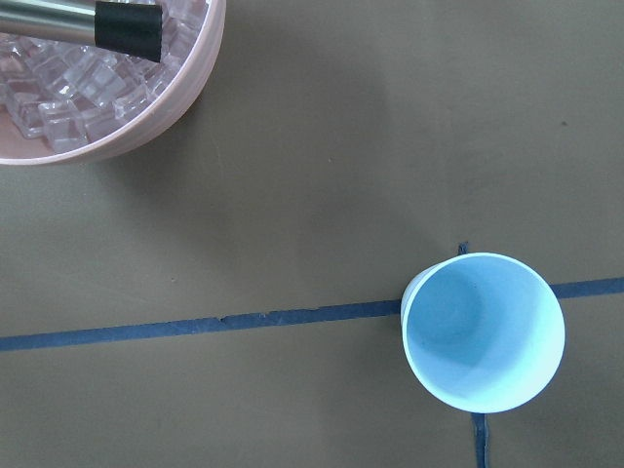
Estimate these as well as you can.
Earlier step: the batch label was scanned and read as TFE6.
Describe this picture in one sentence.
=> A light blue cup sits on crossed strips of blue tape on a grey-brown surface, with a pale pink bowl of clear cubes and a metal rod with a black end at the upper left.
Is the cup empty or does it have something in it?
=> The cup looks empty.
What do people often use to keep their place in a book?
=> A bookmark
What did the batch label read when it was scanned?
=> It read TFE6.
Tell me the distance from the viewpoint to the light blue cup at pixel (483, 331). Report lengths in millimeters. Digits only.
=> 287
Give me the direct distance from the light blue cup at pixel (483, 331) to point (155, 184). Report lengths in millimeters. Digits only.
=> 238
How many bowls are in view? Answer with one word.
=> One
